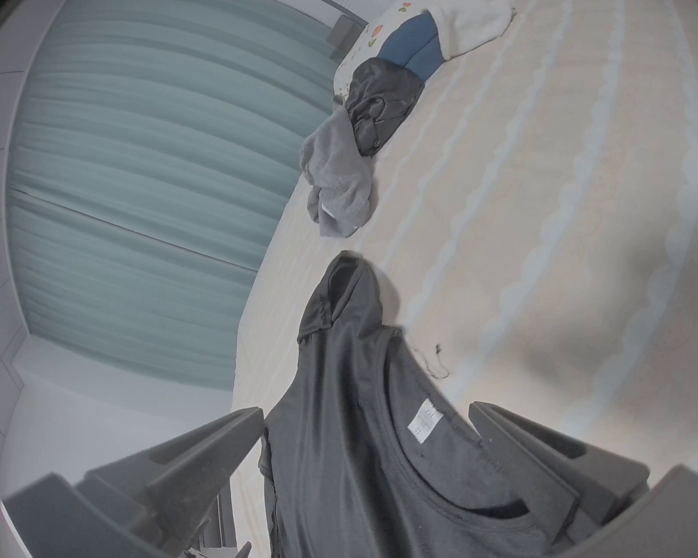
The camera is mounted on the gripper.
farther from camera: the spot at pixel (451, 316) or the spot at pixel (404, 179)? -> spot at pixel (404, 179)
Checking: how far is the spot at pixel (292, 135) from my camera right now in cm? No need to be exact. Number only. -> 127
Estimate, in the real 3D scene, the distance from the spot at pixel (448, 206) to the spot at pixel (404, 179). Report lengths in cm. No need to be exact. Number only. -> 10
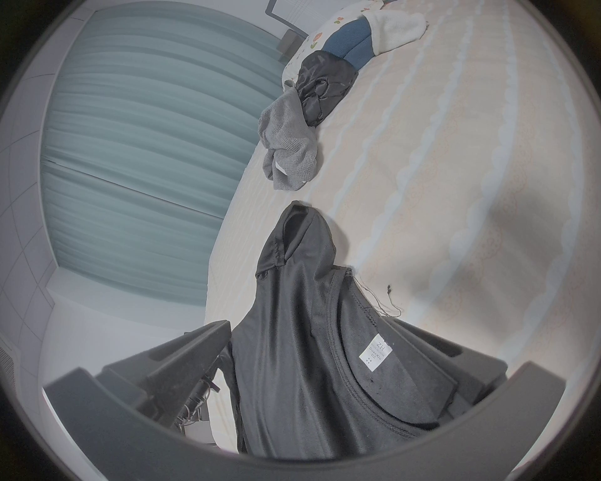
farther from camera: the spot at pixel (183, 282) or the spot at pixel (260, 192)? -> spot at pixel (183, 282)
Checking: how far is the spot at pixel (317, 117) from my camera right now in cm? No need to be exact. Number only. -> 31
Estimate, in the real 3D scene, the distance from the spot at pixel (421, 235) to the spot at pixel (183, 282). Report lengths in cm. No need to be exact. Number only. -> 250
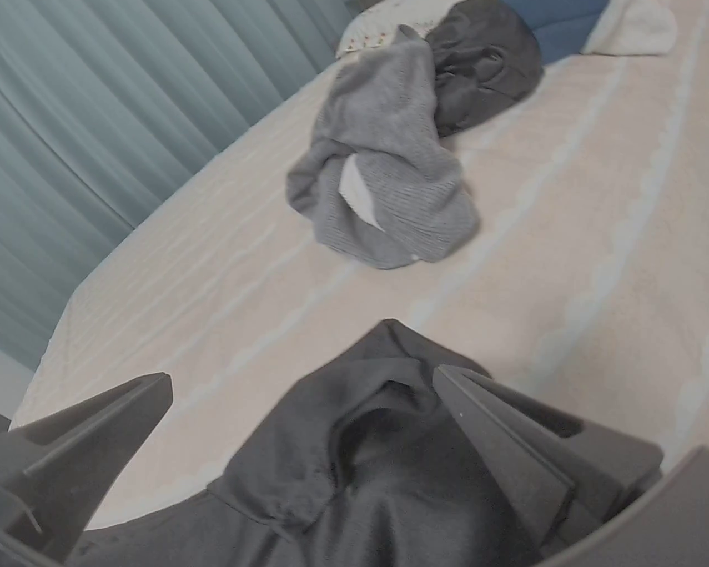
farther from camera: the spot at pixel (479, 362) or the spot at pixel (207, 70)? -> spot at pixel (207, 70)
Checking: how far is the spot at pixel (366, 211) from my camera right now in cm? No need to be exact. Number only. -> 22
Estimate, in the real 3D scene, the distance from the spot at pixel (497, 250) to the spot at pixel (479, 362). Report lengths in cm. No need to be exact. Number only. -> 8
